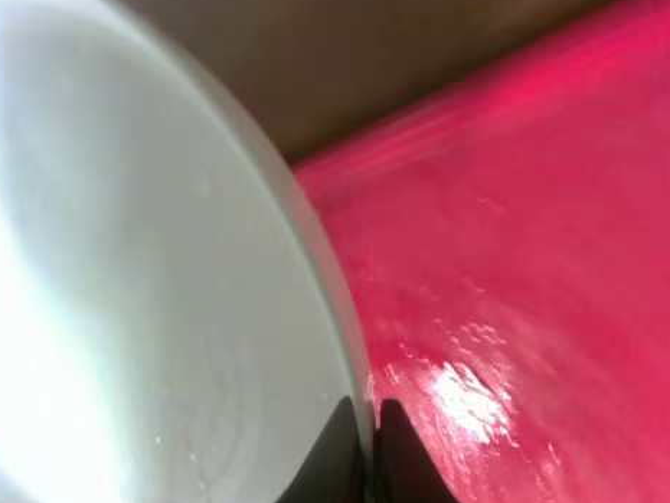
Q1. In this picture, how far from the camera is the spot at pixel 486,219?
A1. I'd estimate 21.1cm.

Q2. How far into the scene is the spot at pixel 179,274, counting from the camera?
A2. I'd say 12.3cm.

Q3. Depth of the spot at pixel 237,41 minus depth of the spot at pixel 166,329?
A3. The spot at pixel 237,41 sits 17.2cm further back.

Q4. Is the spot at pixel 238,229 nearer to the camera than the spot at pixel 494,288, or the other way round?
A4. The spot at pixel 238,229 sits closer.

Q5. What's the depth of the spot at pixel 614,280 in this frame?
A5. Roughly 17.7cm.

